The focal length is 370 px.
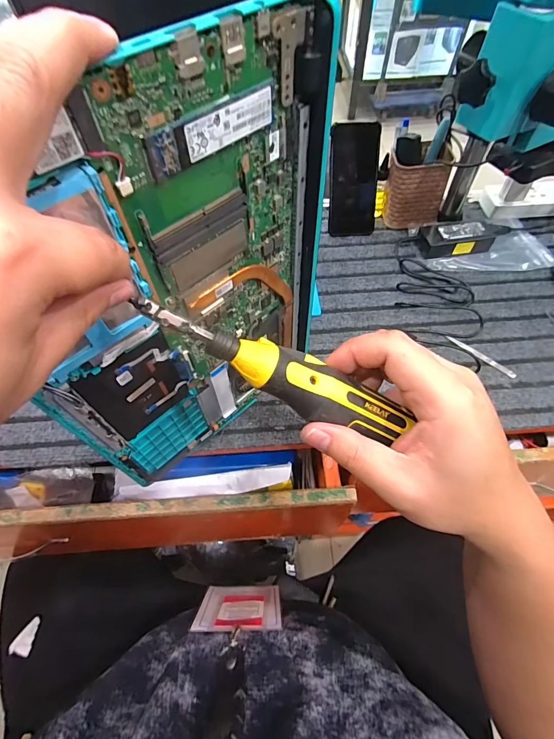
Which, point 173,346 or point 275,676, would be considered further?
point 275,676

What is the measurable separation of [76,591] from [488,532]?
0.578 meters

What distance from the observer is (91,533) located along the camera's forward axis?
0.510 metres

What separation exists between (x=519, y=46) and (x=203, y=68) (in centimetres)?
35.8

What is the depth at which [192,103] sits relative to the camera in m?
0.176

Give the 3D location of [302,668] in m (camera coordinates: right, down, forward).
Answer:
(0.023, 0.271, 0.336)

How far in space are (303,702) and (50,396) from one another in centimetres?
30.1

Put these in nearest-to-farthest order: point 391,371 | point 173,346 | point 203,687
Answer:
point 391,371 < point 173,346 < point 203,687

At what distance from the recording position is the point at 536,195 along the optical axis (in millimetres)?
627

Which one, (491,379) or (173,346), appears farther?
(491,379)

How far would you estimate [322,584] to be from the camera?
534 mm

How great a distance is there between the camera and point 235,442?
43.6 centimetres

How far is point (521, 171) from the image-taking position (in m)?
0.492

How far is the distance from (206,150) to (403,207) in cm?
49.7

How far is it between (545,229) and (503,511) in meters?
0.614

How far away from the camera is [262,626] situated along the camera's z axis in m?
0.379

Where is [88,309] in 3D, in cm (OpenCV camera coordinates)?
(-7.8, -2.4, 15.2)

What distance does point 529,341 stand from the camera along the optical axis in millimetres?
503

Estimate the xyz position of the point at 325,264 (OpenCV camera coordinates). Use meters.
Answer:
(0.076, -0.166, 0.587)

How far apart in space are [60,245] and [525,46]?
460mm

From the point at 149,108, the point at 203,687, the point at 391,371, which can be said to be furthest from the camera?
the point at 203,687

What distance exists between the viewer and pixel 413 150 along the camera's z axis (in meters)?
0.557

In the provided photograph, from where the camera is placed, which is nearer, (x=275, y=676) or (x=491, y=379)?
(x=275, y=676)
